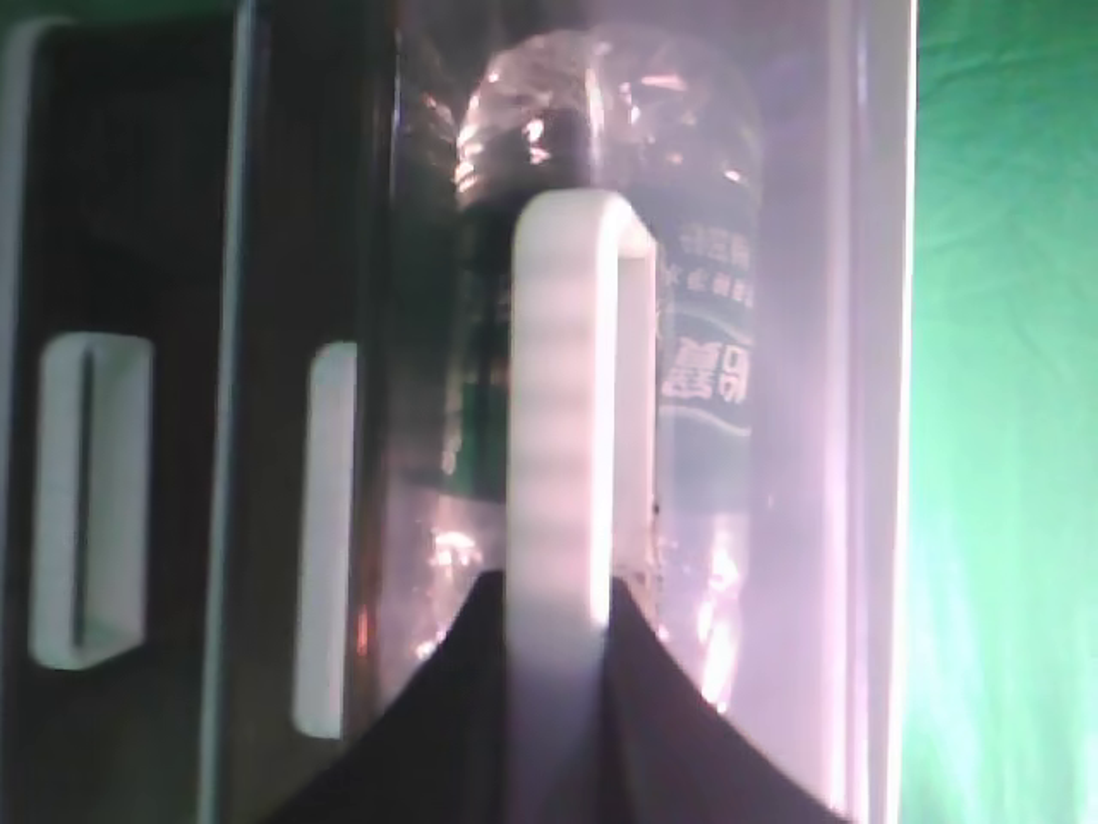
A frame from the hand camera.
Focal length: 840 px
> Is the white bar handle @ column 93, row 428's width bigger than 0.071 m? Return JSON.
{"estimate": false}
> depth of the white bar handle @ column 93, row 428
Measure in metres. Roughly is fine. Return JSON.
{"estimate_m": 0.24}
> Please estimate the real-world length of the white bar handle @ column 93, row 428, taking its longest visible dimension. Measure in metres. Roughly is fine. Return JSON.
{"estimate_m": 0.10}
